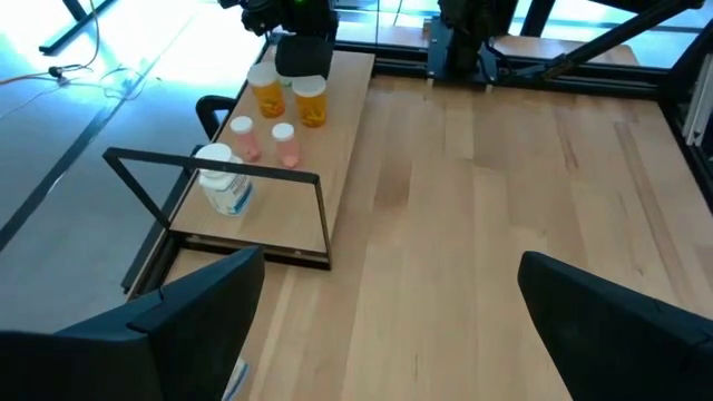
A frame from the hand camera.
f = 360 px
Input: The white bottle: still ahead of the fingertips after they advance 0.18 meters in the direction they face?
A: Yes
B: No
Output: A
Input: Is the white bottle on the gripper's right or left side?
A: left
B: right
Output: A
